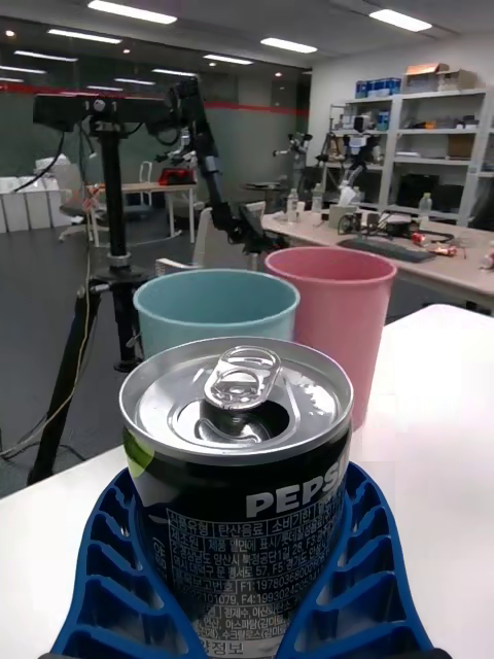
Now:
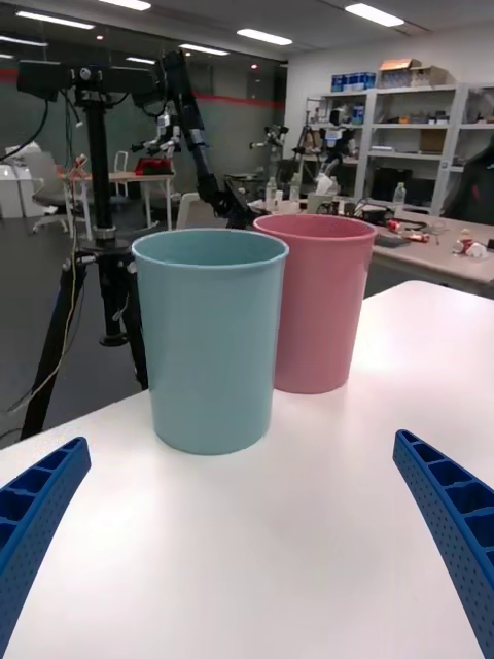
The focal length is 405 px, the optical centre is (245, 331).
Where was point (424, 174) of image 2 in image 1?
[452, 180]
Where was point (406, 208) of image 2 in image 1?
[432, 216]
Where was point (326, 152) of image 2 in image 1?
[350, 159]
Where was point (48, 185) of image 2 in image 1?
[75, 196]
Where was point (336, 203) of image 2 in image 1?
[358, 214]
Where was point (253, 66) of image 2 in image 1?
[277, 74]
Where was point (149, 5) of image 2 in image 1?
[175, 19]
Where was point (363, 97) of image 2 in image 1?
[389, 102]
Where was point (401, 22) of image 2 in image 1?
[428, 26]
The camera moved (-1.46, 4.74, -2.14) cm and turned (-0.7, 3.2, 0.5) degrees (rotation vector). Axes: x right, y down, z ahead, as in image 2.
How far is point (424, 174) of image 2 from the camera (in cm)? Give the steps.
Same point in image 1: (452, 180)
Lens distortion: small
Without the rotation = (452, 180) rotated by (0.7, -3.2, -0.5) degrees = (424, 177)
Disparity in y = 177 - 174 = 3 px, too small to triangulate
Estimated depth ~ 675.4 cm
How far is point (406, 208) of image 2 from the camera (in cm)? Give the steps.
Same point in image 1: (432, 216)
Lens distortion: small
Without the rotation = (432, 216) rotated by (0.7, -3.2, -0.5) degrees = (405, 212)
Disparity in y = 212 - 208 = 4 px, too small to triangulate
Estimated depth ~ 700.3 cm
